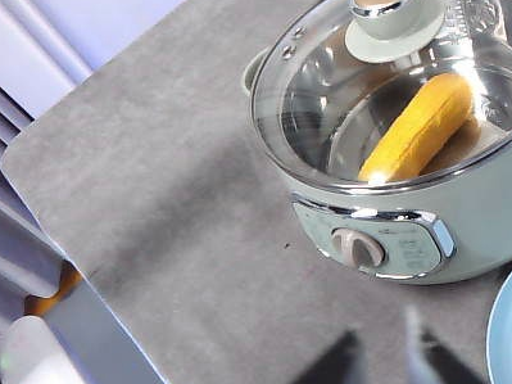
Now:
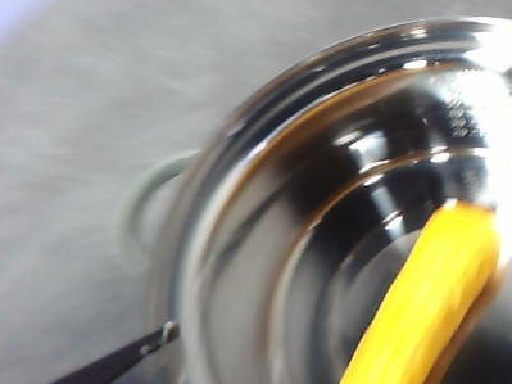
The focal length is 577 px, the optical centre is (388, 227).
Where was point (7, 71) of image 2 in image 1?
[161, 46]
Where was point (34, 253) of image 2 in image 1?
[174, 150]
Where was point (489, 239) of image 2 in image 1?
[462, 92]
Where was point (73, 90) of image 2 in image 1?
[207, 56]
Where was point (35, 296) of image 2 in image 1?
[173, 173]
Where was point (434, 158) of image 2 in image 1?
[439, 61]
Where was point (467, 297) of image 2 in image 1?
[446, 123]
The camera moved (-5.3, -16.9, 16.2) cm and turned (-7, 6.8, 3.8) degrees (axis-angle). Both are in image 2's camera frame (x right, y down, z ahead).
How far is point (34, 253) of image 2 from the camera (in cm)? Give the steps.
Match in image 1: (174, 150)
Lens distortion: small
Without the rotation = (174, 150) rotated by (7, -6.8, -3.8) degrees = (78, 88)
Parallax in y = 88 − 253 = -165 px
Pixels from centre = 88 − 227 = -139 px
Depth = (focal length × move down − pixels from centre × move ahead) ÷ parallax = (577 × (-16.9) − (-139) × 16.2) ÷ (-165) = (-9751.3 − (-2251.8)) ÷ (-165) = -7499.5 ÷ (-165) = 45.5 cm
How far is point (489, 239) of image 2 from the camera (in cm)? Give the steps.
Match in image 1: (462, 92)
Lens distortion: small
Without the rotation = (462, 92) rotated by (7, -6.8, -3.8) degrees = (383, 14)
Parallax in y = 14 − 239 = -225 px
Pixels from centre = 14 − 227 = -213 px
Depth = (focal length × move down − pixels from centre × move ahead) ÷ parallax = (577 × (-16.9) − (-213) × 16.2) ÷ (-225) = (-9751.3 − (-3450.6)) ÷ (-225) = -6300.7 ÷ (-225) = 28.0 cm
